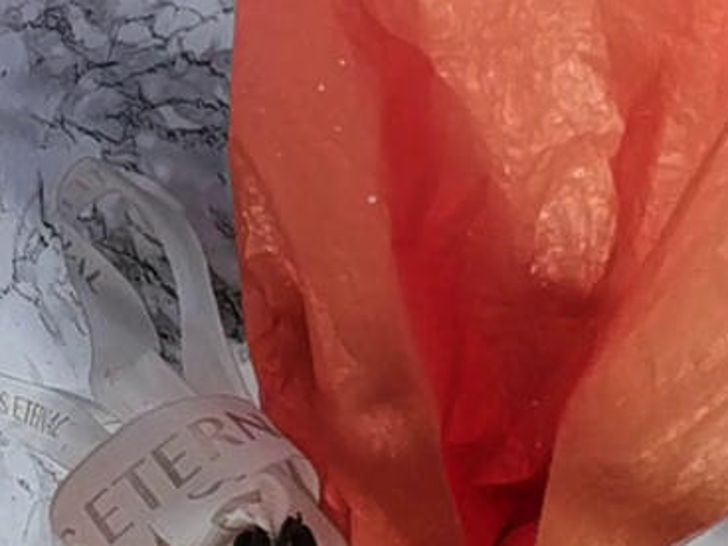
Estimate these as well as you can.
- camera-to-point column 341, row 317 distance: 12.8 centimeters
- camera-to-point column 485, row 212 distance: 13.7 centimeters
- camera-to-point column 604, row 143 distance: 12.2 centimeters
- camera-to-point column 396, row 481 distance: 12.6 centimeters
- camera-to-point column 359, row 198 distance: 12.8 centimeters
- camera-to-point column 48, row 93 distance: 26.0 centimeters
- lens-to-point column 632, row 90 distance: 11.8 centimeters
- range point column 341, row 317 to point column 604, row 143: 6.0 centimeters
